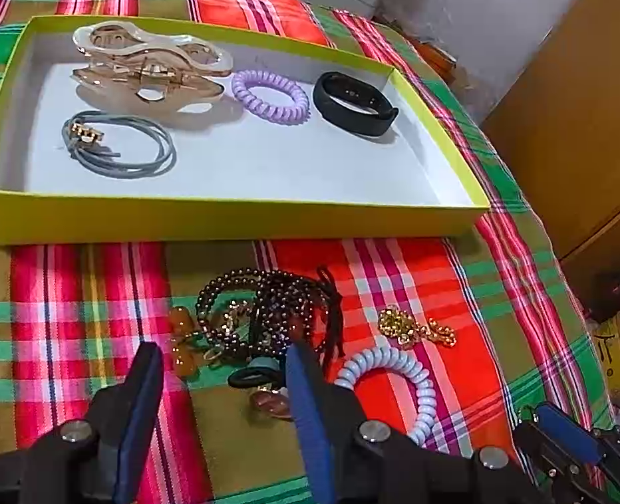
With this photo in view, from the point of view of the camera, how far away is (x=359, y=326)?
19.6 cm

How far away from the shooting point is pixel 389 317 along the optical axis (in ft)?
0.673

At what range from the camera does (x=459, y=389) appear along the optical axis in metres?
0.205

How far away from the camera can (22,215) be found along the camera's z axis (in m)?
0.121

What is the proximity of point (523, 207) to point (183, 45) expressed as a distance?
32.7 centimetres

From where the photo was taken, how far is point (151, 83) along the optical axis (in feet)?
0.622

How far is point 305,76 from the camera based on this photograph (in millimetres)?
290

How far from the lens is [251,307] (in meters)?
0.169

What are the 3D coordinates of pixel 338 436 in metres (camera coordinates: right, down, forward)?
(0.007, 0.039, 0.081)

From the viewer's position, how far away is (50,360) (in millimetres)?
123

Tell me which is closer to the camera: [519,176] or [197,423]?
[197,423]

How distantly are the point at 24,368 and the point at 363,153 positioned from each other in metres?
0.236

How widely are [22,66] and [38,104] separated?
2.5 centimetres

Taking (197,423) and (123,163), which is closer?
(197,423)

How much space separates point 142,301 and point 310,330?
0.071m

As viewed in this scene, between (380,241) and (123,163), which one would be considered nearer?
(123,163)

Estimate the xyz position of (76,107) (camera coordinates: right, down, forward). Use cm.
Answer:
(-12.3, -8.0, 18.6)

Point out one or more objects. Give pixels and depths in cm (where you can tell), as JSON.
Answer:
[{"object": "gold chain", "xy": [415, 325]}, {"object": "purple coil tie", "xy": [268, 96]}, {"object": "black band", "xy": [356, 103]}, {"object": "pale blue coil tie", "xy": [396, 381]}, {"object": "yellow-green tray", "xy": [229, 214], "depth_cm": 16.3}]
